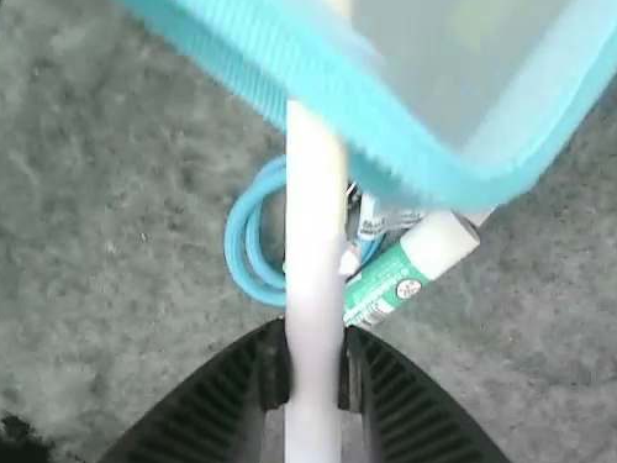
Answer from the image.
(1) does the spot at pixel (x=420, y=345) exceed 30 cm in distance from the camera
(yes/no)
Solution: No
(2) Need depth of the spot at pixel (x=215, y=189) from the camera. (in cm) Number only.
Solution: 21.0
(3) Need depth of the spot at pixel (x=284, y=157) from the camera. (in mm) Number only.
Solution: 201
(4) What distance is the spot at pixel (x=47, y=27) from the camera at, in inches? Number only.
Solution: 7.6
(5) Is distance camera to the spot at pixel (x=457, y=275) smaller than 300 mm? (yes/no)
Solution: Yes
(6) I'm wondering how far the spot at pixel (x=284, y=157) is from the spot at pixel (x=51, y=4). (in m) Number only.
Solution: 0.088
